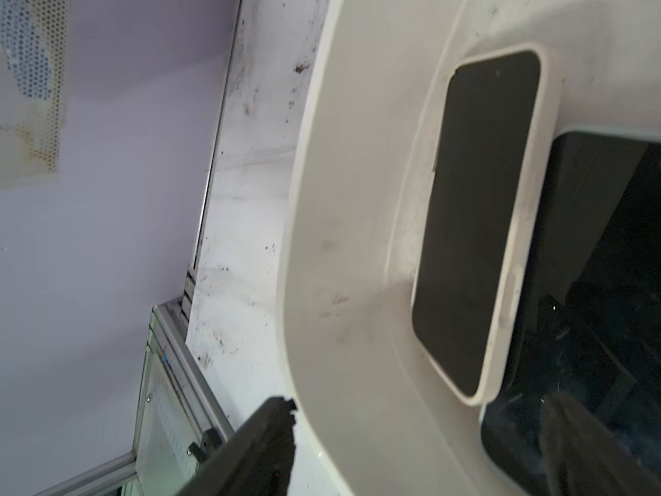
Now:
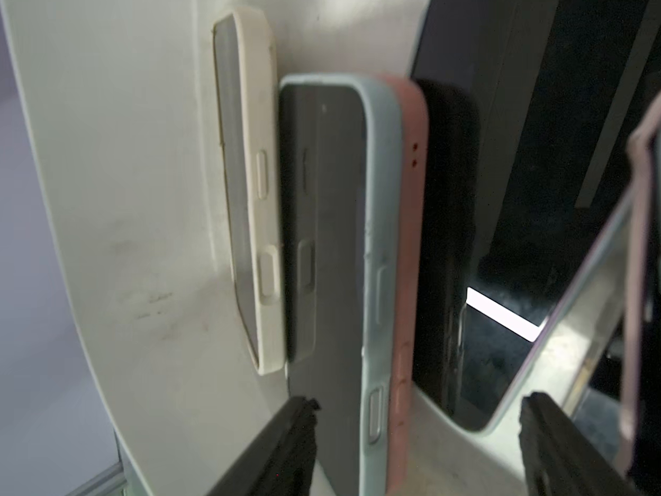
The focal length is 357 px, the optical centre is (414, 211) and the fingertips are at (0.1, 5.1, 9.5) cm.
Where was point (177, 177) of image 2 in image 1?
[384, 190]
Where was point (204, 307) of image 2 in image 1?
[371, 317]
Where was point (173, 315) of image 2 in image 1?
[347, 319]
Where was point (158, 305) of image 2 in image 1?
[338, 307]
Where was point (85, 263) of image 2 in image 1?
[302, 256]
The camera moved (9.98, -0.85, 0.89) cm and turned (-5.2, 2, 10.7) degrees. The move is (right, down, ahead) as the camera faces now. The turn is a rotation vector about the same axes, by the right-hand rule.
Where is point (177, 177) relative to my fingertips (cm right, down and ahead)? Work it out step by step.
Match in image 1: (384, 190)
Lens distortion: small
With the camera's turn undone = (384, 190) rotated by (5.2, -2, -10.7) degrees = (365, 164)
Shift in x = 365 − 177 = 188 px
Pixels from centre = 365 − 414 = -49 px
Depth = (focal length × move right − pixels from centre × move ahead) ÷ shift = (357 × 9.98 − (-49) × 0.89) ÷ 188 = (3562.86 − (-43.61)) ÷ 188 = 3606.47 ÷ 188 = 19.2 cm
Right of the camera = (x − centre x) × depth ÷ focal length = (177 − 414) × 19.2 ÷ 357 = -12.7 cm
Down from the camera = (y − centre y) × depth ÷ focal length = (177 − 211) × 19.2 ÷ 357 = -1.8 cm
From the fingertips = (right, down, depth) − fingertips = (-12.7, -1.8, 19.2) − (0.1, 5.1, 9.5) = (-12.8, -6.9, 9.7) cm
Between the fingers? no
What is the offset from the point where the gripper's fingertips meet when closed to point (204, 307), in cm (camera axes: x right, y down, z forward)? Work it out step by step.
Match in image 1: (371, 317)
Lens distortion: small
With the camera's turn undone = (371, 317) rotated by (5.2, -2, -10.7) degrees = (377, 290)
Shift in x = 377 − 204 = 173 px
Pixels from centre = 377 − 414 = -37 px
Depth = (focal length × move right − pixels from centre × move ahead) ÷ shift = (357 × 9.98 − (-37) × 0.89) ÷ 173 = (3562.86 − (-32.93)) ÷ 173 = 3595.79 ÷ 173 = 20.8 cm
Right of the camera ≈ -12.3 cm
Down from the camera ≈ 5.3 cm
From the fingertips = (right, down, depth) − fingertips = (-12.3, 5.3, 20.8) − (0.1, 5.1, 9.5) = (-12.4, 0.2, 11.3) cm
Between the fingers? no
